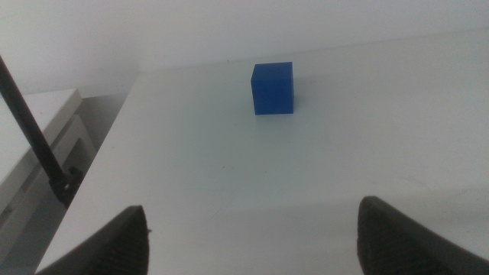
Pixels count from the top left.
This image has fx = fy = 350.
<question>Can you tell how far the dark pole at [30, 131] is from the camera?</question>
<answer>16.1in</answer>
<question>Give me the width of the blue cube at [273, 87], please.</question>
<answer>1.9in</answer>
